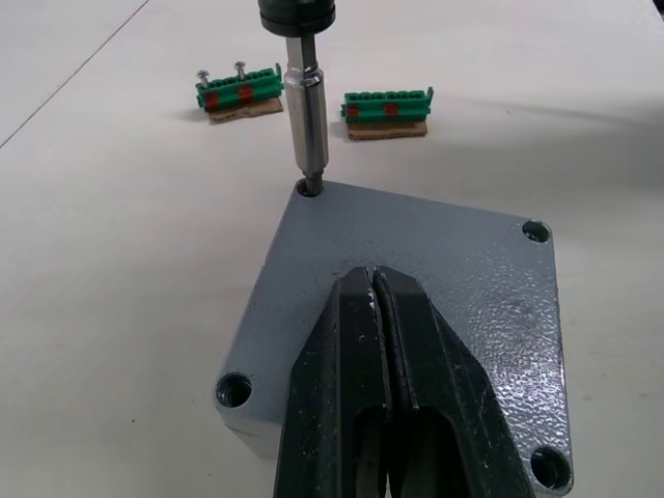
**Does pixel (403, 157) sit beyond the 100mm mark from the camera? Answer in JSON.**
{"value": true}

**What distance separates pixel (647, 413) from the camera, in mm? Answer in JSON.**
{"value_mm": 144}

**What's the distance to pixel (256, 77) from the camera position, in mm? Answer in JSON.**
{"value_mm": 227}

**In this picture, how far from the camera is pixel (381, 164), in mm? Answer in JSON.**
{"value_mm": 215}

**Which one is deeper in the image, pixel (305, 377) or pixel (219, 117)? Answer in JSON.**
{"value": "pixel (219, 117)"}

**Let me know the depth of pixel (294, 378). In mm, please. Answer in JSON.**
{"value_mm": 67}

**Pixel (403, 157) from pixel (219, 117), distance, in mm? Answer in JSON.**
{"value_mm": 103}

